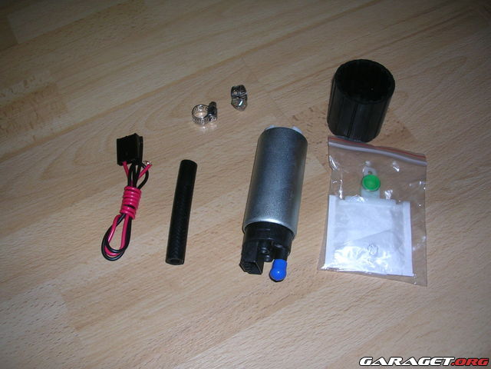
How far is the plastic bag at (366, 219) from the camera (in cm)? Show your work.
Endpoints: (373, 144), (373, 276)
Actual size ~ 10.0 cm
Size in pixels = 276 - 144 = 132 px
Focal length ~ 540 px
Distance from the camera = focal length * actual size / size in pixels = 540 * 10.0 / 132 = 40.9 cm
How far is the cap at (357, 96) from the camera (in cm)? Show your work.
Endpoints: (362, 59), (362, 142)
Actual size ~ 6.8 cm
Size in pixels = 142 - 59 = 83 px
Distance from the camera = focal length * actual size / size in pixels = 540 * 6.8 / 83 = 44.2 cm
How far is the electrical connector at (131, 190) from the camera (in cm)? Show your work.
Endpoints: (135, 133), (117, 260)
Actual size ~ 9.9 cm
Size in pixels = sqrt((135 - 117)**2 + (260 - 133)**2) = 128 px
Distance from the camera = focal length * actual size / size in pixels = 540 * 9.9 / 128 = 41.8 cm
